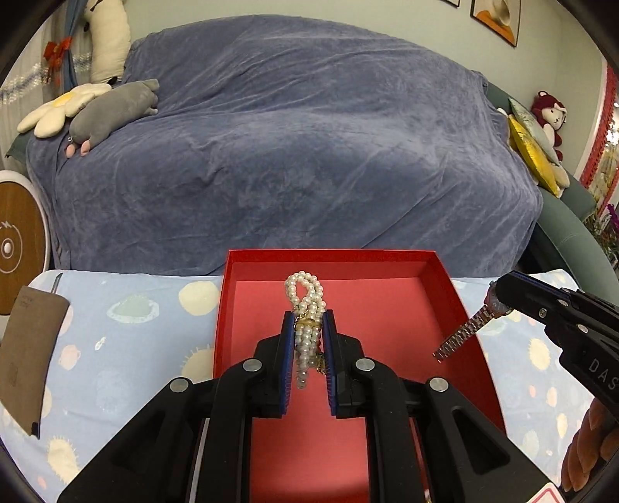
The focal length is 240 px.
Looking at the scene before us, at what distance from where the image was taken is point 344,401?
65mm

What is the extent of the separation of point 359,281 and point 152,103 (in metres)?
1.105

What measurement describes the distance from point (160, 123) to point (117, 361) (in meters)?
0.794

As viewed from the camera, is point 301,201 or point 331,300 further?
point 301,201

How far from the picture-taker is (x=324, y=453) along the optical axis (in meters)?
0.153

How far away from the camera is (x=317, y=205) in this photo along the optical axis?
64.9 centimetres

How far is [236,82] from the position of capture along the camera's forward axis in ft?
2.414

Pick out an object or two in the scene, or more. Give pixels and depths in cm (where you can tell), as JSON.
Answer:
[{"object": "yellow pillow", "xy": [530, 151]}, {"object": "grey animal", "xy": [116, 112]}, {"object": "flower-shaped cushion", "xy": [58, 108]}, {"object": "big sofa", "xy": [293, 147], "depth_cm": 57.9}, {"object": "red-haired doll", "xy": [549, 116]}]

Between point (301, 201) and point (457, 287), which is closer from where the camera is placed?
point (457, 287)

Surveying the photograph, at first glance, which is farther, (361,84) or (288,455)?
(361,84)

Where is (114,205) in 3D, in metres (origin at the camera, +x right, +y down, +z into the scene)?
(-0.620, -0.172, 0.555)

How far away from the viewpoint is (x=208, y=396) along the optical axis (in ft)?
0.219

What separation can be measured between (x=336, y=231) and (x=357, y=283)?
1.401 ft

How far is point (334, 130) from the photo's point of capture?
640mm

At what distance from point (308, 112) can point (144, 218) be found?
65.5 cm

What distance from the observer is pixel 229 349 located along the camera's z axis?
0.202m

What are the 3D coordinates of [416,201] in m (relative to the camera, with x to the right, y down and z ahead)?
(0.321, -0.178, 0.669)

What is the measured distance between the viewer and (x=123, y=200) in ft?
1.814
